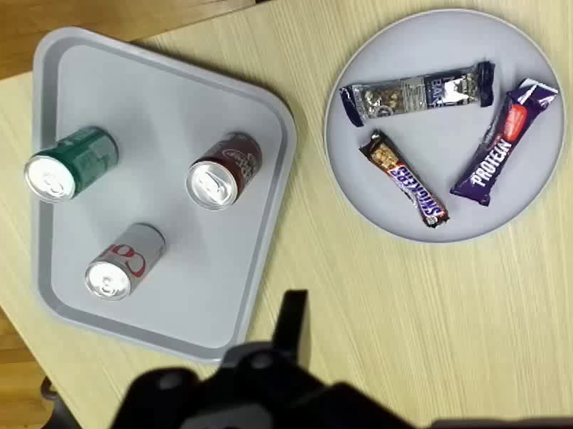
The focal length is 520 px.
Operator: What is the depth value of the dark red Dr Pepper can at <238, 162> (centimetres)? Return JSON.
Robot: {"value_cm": 54.4}
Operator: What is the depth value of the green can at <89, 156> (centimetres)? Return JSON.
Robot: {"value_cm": 57.1}
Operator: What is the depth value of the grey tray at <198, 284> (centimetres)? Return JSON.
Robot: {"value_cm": 71.4}
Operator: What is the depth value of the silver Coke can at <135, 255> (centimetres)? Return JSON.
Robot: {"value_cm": 60.5}
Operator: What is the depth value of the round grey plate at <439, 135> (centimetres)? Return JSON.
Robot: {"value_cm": 59.0}
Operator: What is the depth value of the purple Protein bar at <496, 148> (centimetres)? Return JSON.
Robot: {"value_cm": 56.2}
